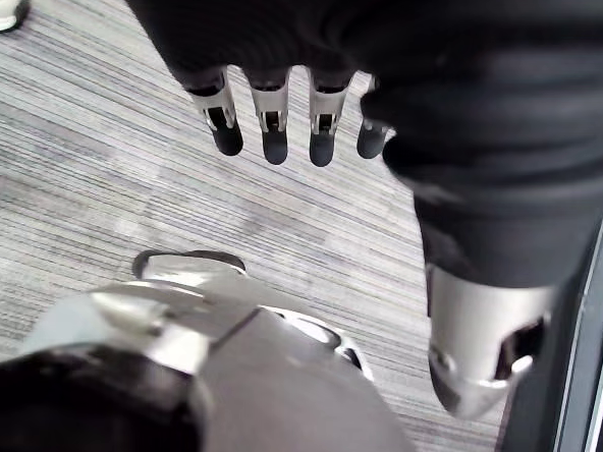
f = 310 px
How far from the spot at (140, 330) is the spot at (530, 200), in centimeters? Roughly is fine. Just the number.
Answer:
15
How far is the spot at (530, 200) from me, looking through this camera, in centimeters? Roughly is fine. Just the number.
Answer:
6
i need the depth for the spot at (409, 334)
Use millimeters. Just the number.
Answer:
681
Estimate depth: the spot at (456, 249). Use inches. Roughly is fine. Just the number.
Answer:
3
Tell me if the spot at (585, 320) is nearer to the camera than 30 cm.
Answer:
No
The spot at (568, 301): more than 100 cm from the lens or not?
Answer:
No
